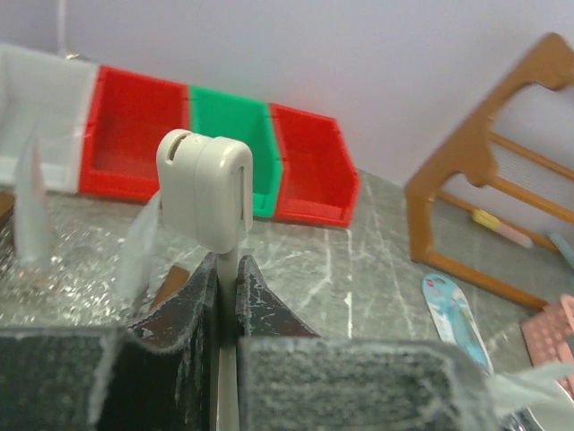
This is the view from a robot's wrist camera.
How far back from the lens is pixel (x=137, y=46), in m? Digits only. Answer: 0.601
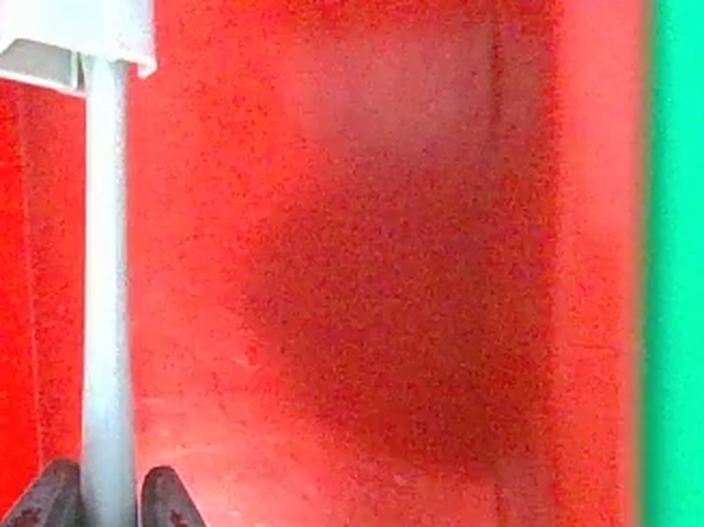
How far back from the lens is pixel (x=470, y=164), in m? Digits only. Answer: 0.190
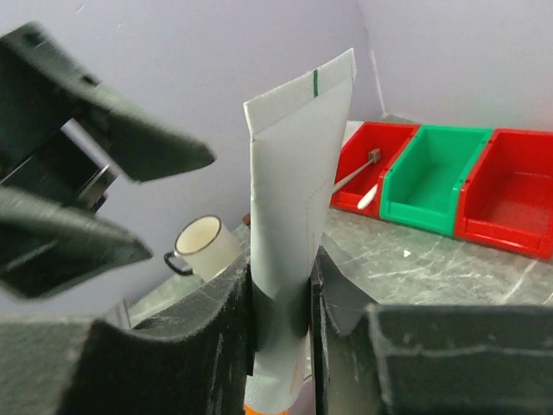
How far back from the lens is pixel (x=530, y=160), in m? Digits only. Answer: 0.531
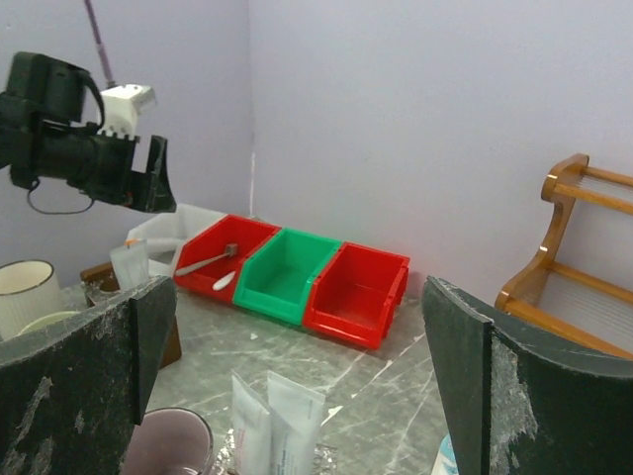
How far back from the lens is pixel (x=237, y=165), in m? Digits only. Answer: 0.966
